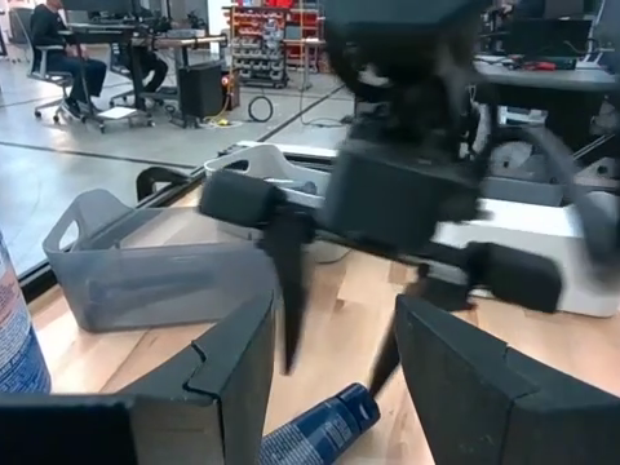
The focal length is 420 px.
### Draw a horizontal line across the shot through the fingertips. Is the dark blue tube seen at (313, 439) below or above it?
below

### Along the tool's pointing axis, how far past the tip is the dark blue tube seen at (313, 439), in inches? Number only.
3.7

